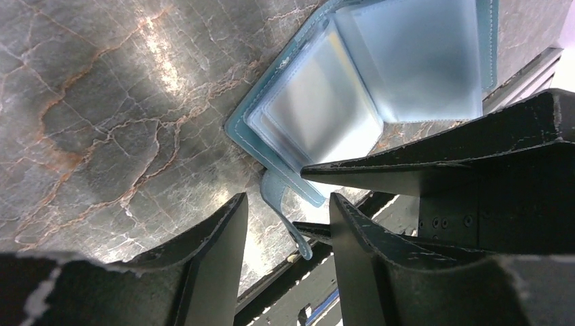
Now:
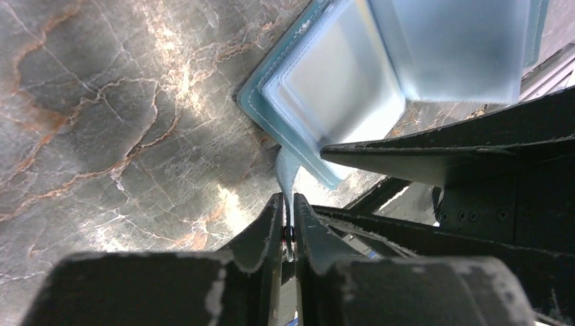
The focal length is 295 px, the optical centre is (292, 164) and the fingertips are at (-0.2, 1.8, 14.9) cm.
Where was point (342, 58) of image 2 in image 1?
[318, 87]
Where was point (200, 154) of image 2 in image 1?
[198, 179]
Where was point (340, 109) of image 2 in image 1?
[319, 132]
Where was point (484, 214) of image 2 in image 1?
[453, 220]
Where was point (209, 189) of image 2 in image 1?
[208, 210]
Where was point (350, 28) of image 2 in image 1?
[325, 60]
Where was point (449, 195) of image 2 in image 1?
[424, 204]
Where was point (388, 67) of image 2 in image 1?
[363, 92]
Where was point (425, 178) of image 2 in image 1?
[401, 190]
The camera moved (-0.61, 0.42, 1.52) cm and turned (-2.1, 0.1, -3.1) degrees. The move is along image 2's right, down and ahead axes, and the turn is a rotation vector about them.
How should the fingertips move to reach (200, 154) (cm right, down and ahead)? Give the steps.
Same point in image 1: (198, 179)
Lens distortion: small
Corrected for the turn = (198, 179) rotated by (2.1, -0.1, 3.1) degrees = (197, 163)
Disparity in y = 163 - 154 = 9 px, too small to triangulate
Depth ≈ 13.1 cm
Right of the camera = (x - centre x) × depth / focal length = (200 - 292) × 13.1 / 295 = -4.1 cm
Down from the camera = (y - centre y) × depth / focal length = (154 - 164) × 13.1 / 295 = -0.4 cm
From the fingertips = (right, down, depth) - fingertips = (-4.1, -0.4, 13.1) - (-0.2, 1.8, 14.9) = (-3.9, -2.2, -1.8) cm
Would the fingertips close on that exact spot? no
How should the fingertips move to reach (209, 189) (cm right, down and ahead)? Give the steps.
Same point in image 1: (208, 210)
Lens distortion: small
Corrected for the turn = (208, 210) rotated by (2.1, -0.1, 3.1) degrees = (206, 194)
Disparity in y = 194 - 189 = 5 px, too small to triangulate
Depth ≈ 14.3 cm
Right of the camera = (x - centre x) × depth / focal length = (209 - 292) × 14.3 / 295 = -4.0 cm
Down from the camera = (y - centre y) × depth / focal length = (189 - 164) × 14.3 / 295 = 1.2 cm
From the fingertips = (right, down, depth) - fingertips = (-4.0, 1.2, 14.3) - (-0.2, 1.8, 14.9) = (-3.8, -0.6, -0.6) cm
Would the fingertips close on that exact spot? maybe
